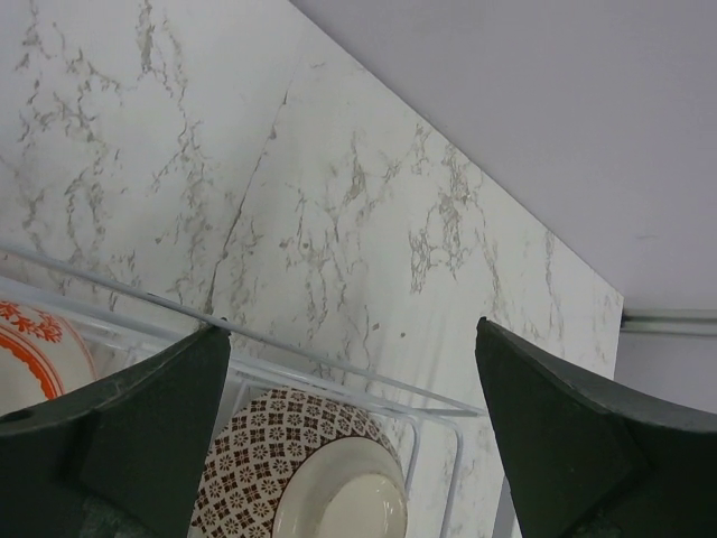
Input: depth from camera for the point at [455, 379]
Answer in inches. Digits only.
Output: 14.4
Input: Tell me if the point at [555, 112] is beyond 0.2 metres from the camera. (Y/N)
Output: Y
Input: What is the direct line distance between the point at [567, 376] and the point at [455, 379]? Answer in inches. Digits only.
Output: 11.1
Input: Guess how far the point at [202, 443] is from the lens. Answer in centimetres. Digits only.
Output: 12.3
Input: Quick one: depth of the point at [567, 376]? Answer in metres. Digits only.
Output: 0.095
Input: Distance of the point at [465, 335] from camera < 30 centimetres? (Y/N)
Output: N
